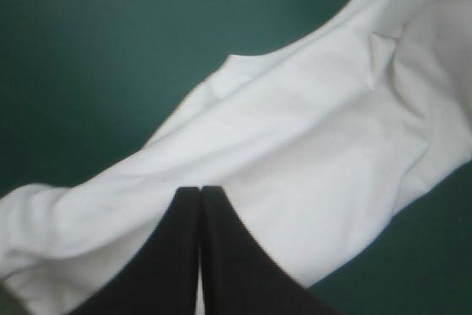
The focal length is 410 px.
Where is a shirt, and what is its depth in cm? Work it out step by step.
Pixel: (295, 143)
Endpoints: (208, 77), (338, 266)
Span in pixels = sqrt((338 - 208)^2 + (266 - 77)^2) = 229 px
Real span: about 14.8 cm
Depth = focal length * real span / span in pixels = 410 * 14.8 / 229 = 26.5 cm
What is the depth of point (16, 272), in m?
0.249
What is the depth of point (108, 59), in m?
0.274
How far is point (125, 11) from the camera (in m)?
0.277
